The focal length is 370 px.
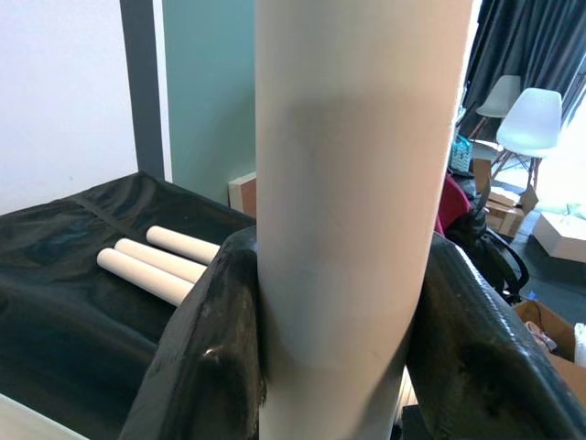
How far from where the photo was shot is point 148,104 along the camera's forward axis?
757 mm

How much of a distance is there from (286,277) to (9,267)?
20.19 inches

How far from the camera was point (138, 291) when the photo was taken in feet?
1.432

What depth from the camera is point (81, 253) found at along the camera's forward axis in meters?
0.486

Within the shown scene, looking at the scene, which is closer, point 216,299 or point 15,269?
point 216,299

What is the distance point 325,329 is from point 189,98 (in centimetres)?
87.2

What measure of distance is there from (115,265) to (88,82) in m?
0.366

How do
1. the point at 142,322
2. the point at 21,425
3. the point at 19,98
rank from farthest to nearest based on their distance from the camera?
the point at 19,98 > the point at 142,322 > the point at 21,425

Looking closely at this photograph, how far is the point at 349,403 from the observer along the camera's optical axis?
71mm

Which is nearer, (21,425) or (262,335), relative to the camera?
(262,335)

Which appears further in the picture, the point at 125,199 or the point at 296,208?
the point at 125,199

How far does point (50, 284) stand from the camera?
1.375 ft

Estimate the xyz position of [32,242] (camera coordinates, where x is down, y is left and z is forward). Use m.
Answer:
(0.033, 0.355, 0.491)

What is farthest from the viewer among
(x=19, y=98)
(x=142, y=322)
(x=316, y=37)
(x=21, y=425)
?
(x=19, y=98)

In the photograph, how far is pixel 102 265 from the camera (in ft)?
1.509

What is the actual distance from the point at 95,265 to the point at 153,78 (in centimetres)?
44.6

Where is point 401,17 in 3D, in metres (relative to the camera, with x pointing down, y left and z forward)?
(-0.028, -0.015, 0.051)

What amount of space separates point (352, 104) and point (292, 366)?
0.048 metres

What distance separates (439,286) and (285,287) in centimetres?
2.7

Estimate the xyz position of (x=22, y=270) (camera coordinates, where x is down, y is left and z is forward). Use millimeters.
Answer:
(63, 328, 437)

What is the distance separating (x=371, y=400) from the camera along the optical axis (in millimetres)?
72

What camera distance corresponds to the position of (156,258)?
458 millimetres

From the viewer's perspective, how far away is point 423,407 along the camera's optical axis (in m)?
0.068
